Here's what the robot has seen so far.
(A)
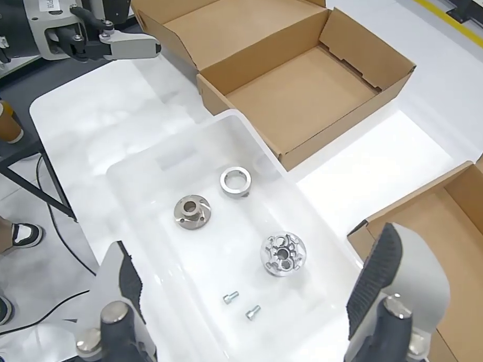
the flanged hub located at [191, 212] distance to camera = 36.8 centimetres
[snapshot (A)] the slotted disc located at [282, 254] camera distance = 32.6 centimetres
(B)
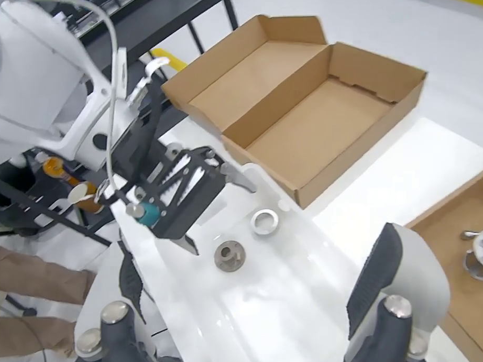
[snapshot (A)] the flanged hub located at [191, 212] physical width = 5.5 centimetres
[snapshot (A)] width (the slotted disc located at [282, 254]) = 6.1 centimetres
